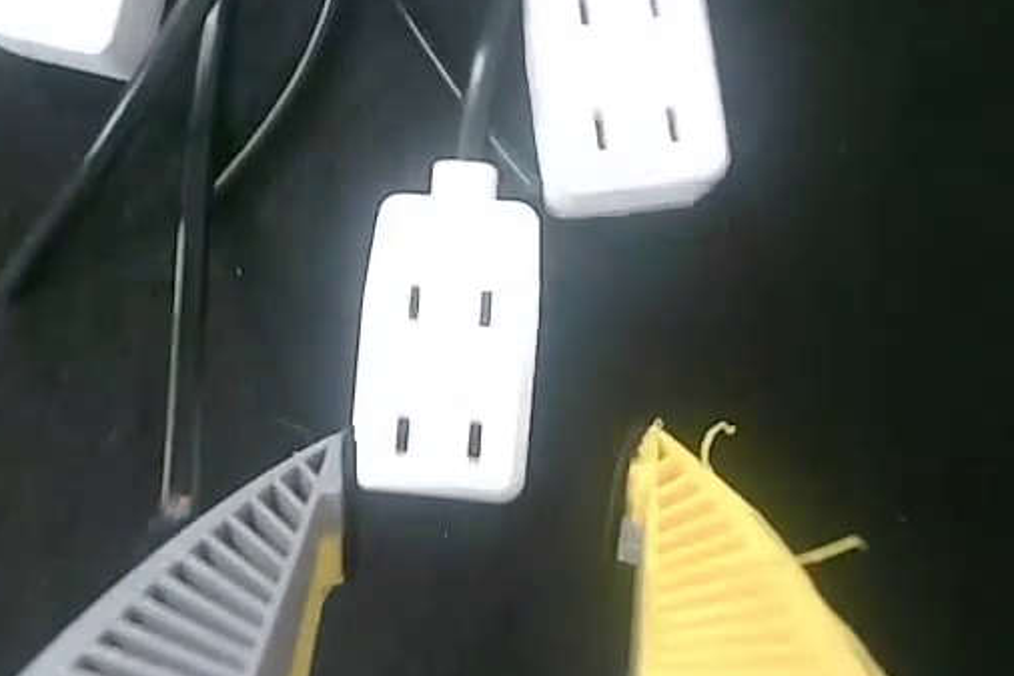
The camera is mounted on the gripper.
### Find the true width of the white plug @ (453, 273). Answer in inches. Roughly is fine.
It's about 1 in across.

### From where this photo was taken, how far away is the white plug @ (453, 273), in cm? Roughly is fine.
Estimated at 15 cm.

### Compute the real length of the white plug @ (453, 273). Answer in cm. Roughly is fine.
Around 6 cm, longest side.

